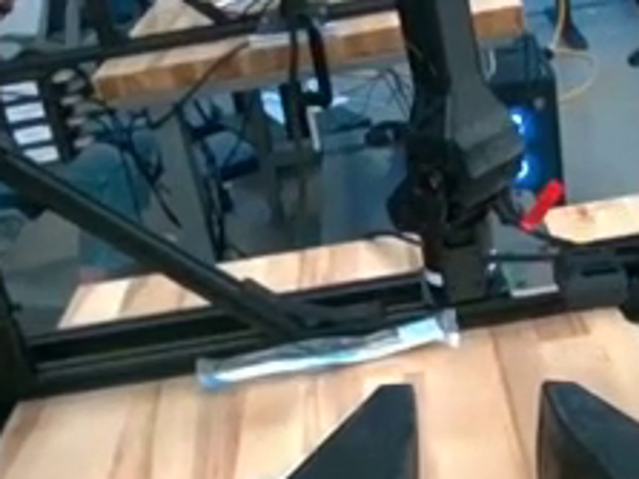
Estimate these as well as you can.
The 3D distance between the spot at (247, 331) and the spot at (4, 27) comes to 1.36 m.
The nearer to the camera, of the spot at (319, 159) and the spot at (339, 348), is the spot at (339, 348).
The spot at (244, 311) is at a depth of 0.71 m.
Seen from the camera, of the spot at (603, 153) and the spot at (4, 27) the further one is the spot at (603, 153).
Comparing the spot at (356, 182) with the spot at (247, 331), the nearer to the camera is the spot at (247, 331).
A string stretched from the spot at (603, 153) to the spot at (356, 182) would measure 0.84 m.
